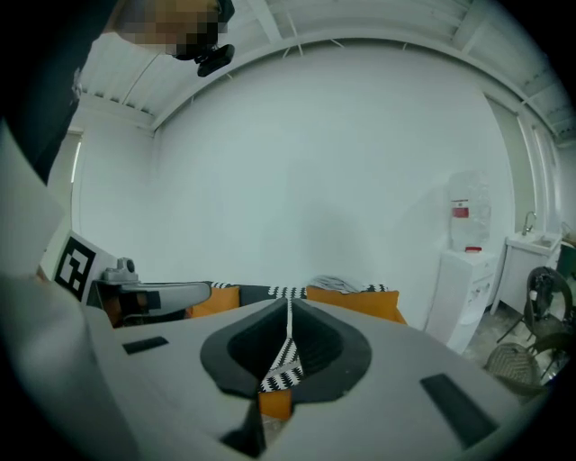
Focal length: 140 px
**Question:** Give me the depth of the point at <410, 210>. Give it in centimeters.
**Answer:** 66.4 cm.

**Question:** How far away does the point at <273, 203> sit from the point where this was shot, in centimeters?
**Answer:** 89.8 cm.

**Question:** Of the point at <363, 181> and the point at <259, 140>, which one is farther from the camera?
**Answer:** The point at <259, 140>.

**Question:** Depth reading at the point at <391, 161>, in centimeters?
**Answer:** 66.5 cm.

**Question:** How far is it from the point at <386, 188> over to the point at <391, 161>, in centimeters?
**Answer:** 17.7 cm.

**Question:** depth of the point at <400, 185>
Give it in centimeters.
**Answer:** 66.8 cm.

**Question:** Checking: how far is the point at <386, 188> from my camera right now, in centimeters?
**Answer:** 69.6 cm.

